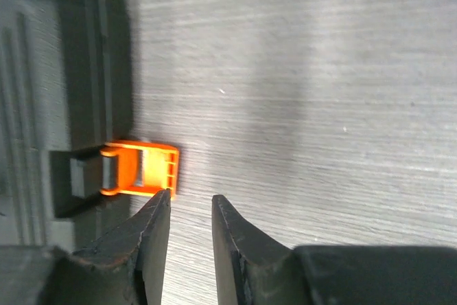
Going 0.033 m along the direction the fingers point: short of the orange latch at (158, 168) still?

Yes.

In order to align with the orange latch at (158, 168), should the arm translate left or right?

The orange latch at (158, 168)? left.

